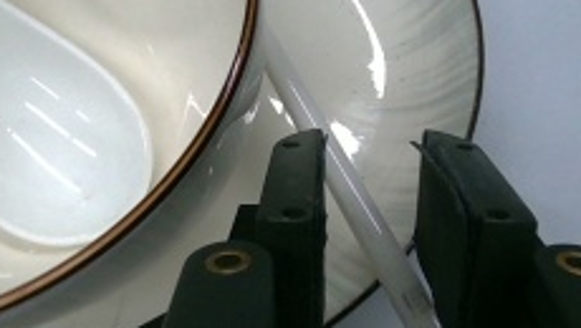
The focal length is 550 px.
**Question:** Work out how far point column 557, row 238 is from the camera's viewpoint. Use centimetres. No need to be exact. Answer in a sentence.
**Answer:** Relative to the camera, point column 557, row 238 sits at a depth of 15 cm.

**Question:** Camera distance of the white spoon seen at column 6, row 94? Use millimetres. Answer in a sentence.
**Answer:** The depth of the white spoon seen at column 6, row 94 is 132 mm.

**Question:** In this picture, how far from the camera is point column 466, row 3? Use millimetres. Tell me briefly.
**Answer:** The depth of point column 466, row 3 is 143 mm.

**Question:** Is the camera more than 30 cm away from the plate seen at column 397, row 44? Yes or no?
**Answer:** No

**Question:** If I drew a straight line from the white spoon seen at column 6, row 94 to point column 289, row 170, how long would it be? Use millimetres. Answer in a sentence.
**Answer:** The vector from the white spoon seen at column 6, row 94 to point column 289, row 170 has a length of 80 mm.

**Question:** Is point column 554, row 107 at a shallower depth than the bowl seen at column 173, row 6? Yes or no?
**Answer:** No

